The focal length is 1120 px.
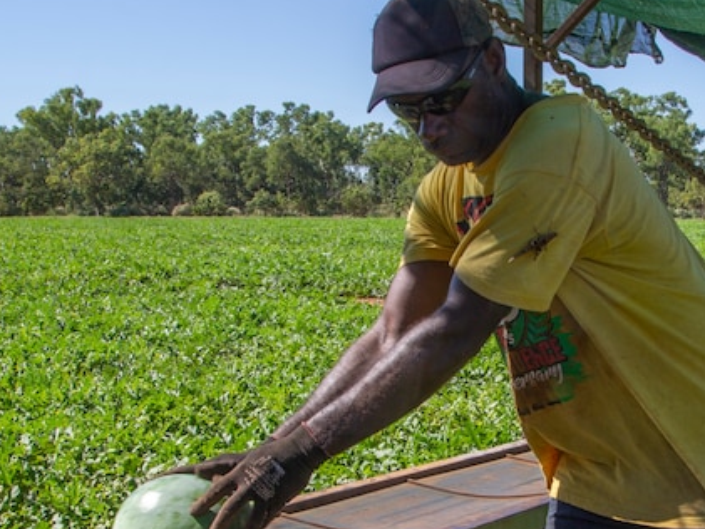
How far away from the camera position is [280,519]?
10.7 feet

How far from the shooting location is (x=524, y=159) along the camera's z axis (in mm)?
2312

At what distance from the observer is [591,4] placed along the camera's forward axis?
4601 mm

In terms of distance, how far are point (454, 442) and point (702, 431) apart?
4800mm

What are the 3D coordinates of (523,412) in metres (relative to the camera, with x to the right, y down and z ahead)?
(0.41, 0.36, 2.68)

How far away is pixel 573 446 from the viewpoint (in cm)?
264

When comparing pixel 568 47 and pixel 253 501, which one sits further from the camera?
pixel 568 47

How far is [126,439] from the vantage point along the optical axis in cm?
774

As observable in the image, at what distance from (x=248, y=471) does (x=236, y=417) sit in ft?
21.2

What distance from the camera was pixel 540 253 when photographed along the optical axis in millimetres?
2261

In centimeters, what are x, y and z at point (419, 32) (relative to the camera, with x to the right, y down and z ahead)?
(15, -49, 243)

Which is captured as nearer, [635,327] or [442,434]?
[635,327]

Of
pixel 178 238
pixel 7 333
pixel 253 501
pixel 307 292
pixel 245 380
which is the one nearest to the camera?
pixel 253 501

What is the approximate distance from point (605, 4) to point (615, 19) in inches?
13.4

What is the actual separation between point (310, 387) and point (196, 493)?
7.27m

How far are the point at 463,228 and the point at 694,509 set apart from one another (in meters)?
0.89

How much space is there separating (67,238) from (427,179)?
3766cm

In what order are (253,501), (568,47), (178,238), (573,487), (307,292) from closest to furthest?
(253,501), (573,487), (568,47), (307,292), (178,238)

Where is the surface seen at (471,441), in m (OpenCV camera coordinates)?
(0.77, 1.15, 7.22)

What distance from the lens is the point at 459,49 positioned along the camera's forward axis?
7.91 ft

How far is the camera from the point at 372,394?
89.7 inches

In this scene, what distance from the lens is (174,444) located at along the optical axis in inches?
296

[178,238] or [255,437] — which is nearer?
[255,437]
